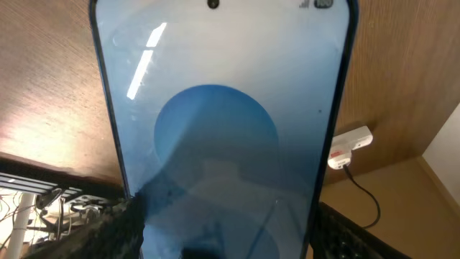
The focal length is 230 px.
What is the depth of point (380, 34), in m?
0.290
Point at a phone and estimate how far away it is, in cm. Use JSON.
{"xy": [224, 68], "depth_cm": 6.6}
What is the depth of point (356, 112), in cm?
44.3
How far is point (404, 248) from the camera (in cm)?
69.0
